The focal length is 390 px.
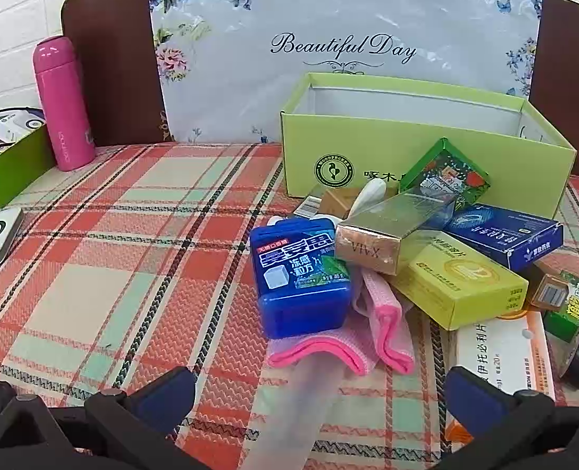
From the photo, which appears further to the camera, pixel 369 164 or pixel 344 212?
pixel 369 164

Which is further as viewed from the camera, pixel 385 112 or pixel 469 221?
pixel 385 112

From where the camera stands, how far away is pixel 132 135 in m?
0.54

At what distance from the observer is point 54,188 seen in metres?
0.44

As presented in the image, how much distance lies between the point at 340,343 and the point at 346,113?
336 millimetres

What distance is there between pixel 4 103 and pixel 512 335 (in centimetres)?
81.4

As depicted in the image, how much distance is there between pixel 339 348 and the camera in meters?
0.22

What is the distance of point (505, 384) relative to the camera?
187 millimetres

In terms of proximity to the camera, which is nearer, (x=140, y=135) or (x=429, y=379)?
(x=429, y=379)

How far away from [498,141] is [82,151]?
1.706ft

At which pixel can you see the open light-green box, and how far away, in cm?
(377,151), 33.4 cm

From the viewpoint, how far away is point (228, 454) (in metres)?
0.18

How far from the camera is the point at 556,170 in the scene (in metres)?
0.30

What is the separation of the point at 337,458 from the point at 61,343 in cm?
21.0

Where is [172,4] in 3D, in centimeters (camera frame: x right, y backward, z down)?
(-15.2, -41.9, -29.5)

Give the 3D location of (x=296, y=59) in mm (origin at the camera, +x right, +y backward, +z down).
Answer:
(6, -445, -216)

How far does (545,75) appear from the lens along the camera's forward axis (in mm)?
386

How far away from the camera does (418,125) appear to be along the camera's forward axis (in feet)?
1.02
